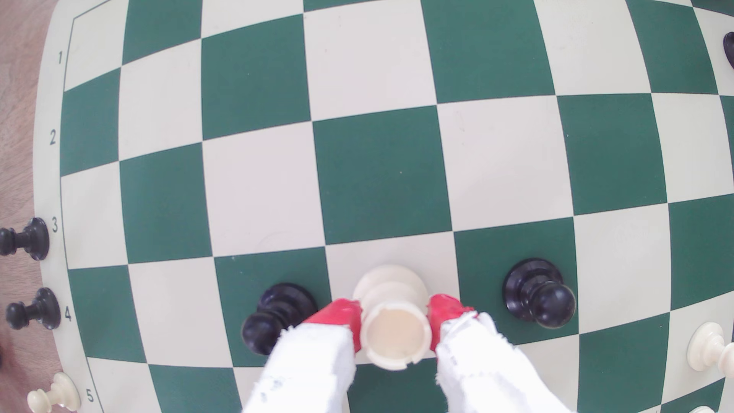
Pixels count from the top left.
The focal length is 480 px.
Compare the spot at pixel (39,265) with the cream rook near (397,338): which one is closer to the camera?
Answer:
The cream rook near (397,338).
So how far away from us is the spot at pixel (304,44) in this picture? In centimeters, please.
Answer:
Approximately 13.9 cm.
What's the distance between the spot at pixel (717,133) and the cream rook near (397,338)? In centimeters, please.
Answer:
Approximately 13.6 cm.
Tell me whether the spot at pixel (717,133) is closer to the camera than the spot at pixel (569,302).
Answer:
No.
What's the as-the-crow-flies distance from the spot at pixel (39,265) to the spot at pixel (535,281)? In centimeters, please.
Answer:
Approximately 19.7 cm.
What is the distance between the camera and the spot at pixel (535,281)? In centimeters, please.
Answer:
Approximately 12.4 cm.
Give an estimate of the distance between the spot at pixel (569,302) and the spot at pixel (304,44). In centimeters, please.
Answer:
Approximately 10.9 cm.
